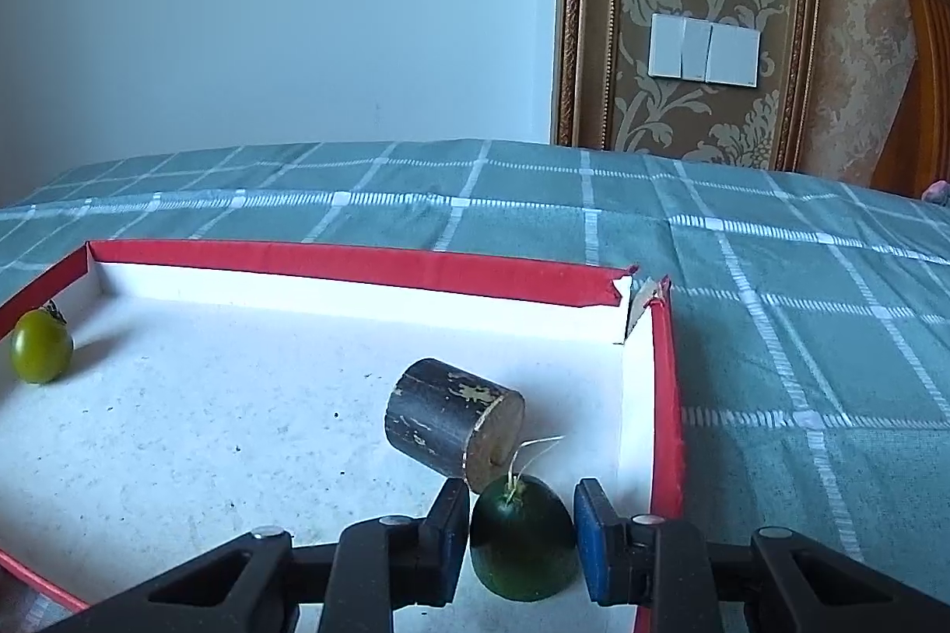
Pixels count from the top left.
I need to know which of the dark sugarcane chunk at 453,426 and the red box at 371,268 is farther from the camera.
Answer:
The red box.
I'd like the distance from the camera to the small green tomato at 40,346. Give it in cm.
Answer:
20.0 cm.
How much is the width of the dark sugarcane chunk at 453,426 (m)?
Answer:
0.044 m.
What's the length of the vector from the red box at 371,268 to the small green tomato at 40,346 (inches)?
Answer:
6.6 in.
